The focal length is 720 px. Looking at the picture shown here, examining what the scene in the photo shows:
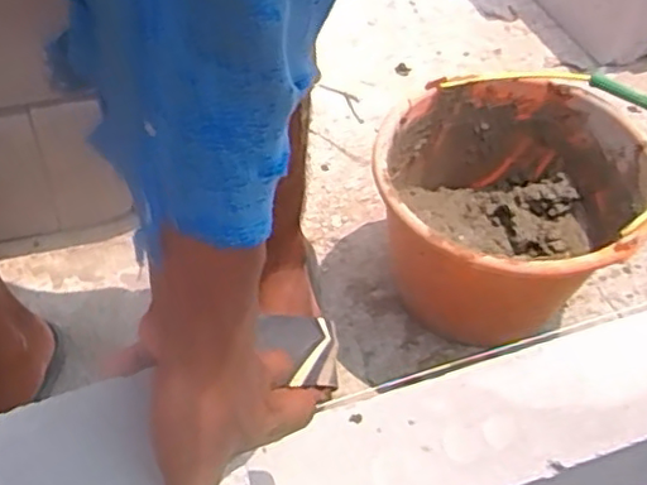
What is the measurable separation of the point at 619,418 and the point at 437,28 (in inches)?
35.53

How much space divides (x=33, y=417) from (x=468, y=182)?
68.2cm

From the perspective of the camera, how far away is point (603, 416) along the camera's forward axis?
1.897 ft

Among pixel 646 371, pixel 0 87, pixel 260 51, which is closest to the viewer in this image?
pixel 260 51

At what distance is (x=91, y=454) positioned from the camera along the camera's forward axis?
0.393 meters

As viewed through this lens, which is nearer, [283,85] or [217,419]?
[283,85]

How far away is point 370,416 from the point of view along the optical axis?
54.9cm

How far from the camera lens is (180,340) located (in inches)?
13.01

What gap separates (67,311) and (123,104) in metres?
0.622

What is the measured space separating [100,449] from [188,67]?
0.776ft

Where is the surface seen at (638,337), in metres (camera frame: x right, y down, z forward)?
(0.265, 0.082, 0.645)

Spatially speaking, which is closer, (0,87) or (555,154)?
(0,87)

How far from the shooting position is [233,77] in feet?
0.870

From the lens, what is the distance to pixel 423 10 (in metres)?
1.339

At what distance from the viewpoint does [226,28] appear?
250mm

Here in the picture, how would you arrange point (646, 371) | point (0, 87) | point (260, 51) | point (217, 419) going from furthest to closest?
1. point (0, 87)
2. point (646, 371)
3. point (217, 419)
4. point (260, 51)

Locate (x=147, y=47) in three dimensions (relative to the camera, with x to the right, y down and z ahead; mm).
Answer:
(-67, -72, 263)

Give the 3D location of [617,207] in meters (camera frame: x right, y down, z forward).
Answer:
(0.328, -0.039, 0.854)

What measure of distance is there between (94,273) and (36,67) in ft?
0.950

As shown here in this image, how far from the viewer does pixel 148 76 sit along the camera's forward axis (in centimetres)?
27.0

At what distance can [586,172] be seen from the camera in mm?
878

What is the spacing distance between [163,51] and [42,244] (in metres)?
0.724
